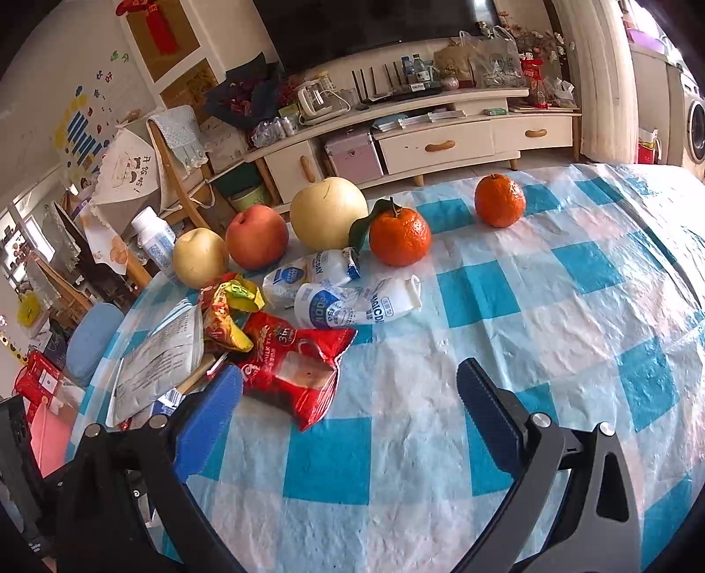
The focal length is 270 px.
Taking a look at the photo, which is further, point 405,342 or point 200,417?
point 405,342

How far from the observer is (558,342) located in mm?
136

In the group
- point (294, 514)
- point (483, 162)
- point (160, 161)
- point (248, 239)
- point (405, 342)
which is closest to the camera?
point (294, 514)

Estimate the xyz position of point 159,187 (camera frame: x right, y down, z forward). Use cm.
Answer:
(-92.8, -49.4, 102.4)

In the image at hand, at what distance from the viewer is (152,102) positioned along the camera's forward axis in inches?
42.88

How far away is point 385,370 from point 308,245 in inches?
6.14

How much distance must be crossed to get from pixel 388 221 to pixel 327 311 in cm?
9.4

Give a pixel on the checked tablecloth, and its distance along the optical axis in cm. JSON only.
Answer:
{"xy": [551, 308], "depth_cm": 15.4}

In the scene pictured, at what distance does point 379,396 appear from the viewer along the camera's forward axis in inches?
6.34

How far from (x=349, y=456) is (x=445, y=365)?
0.270 ft

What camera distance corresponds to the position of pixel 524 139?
0.984m

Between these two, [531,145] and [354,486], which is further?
[531,145]

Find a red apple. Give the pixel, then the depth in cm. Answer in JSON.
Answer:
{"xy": [256, 235], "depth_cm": 28.1}

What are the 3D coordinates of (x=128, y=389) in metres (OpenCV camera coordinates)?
(-0.200, 0.093, 0.171)

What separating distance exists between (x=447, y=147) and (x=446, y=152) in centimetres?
3.4

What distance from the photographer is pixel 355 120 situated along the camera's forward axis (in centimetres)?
105.8

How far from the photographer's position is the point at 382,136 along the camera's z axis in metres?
1.075

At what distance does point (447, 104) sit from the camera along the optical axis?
3.287ft

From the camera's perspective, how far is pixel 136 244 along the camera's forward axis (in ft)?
3.881
